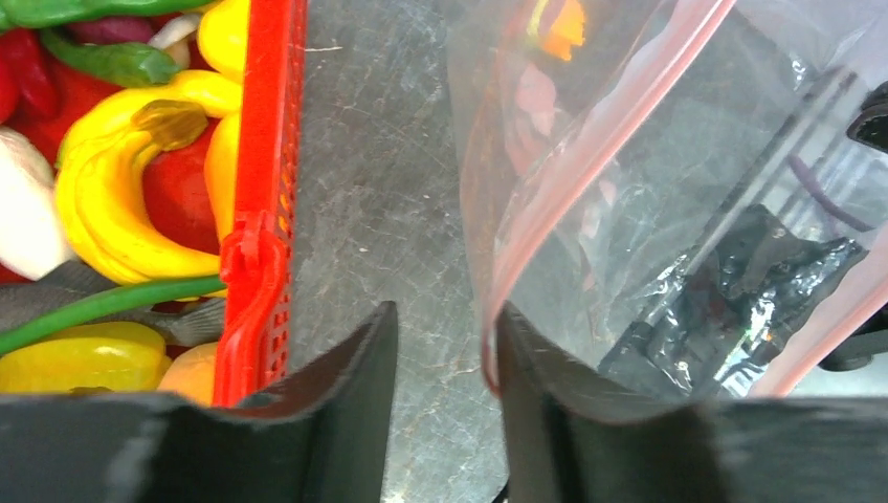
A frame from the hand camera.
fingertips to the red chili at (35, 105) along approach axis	22.3 centimetres
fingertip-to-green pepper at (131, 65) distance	30.4 centimetres
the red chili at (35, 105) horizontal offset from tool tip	31.0 centimetres left
